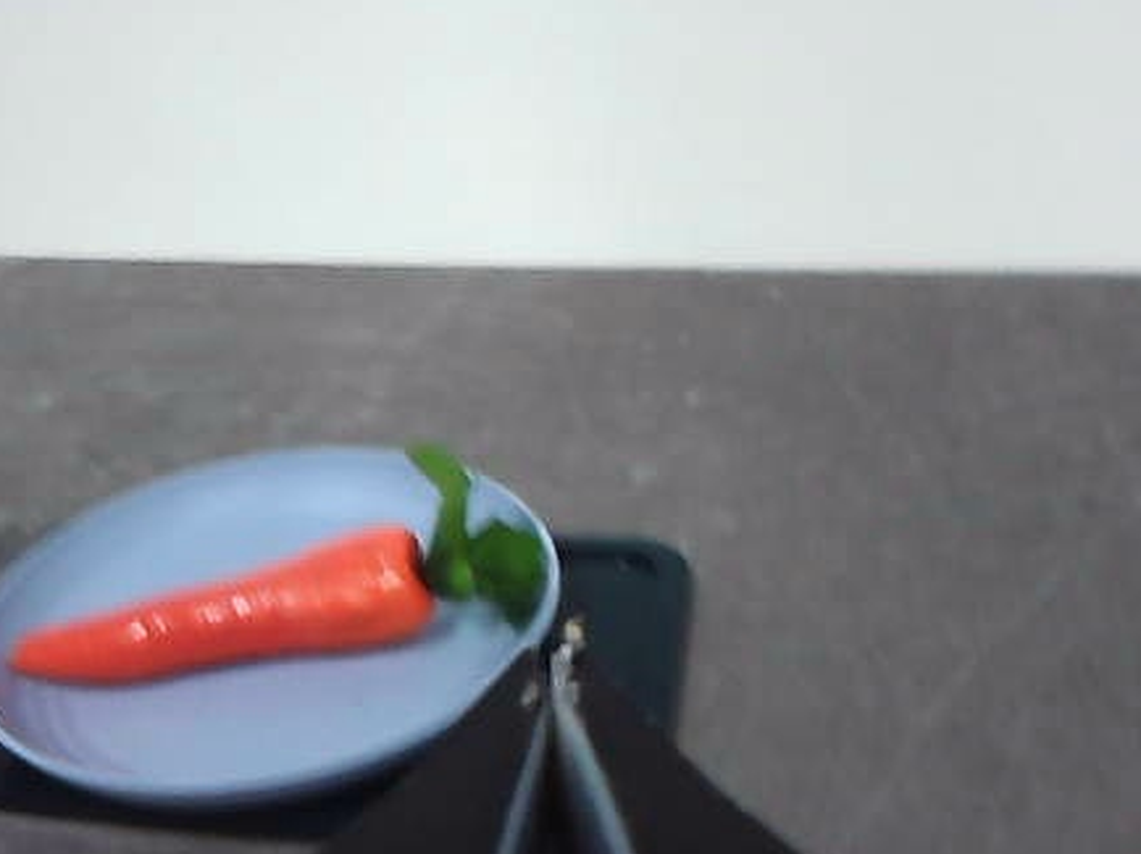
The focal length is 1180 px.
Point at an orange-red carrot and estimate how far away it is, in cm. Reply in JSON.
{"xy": [353, 592], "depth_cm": 39.9}
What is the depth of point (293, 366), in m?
0.663
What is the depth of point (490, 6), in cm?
72.1
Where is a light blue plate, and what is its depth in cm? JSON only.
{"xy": [248, 731], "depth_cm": 38.4}
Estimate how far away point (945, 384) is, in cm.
60.0
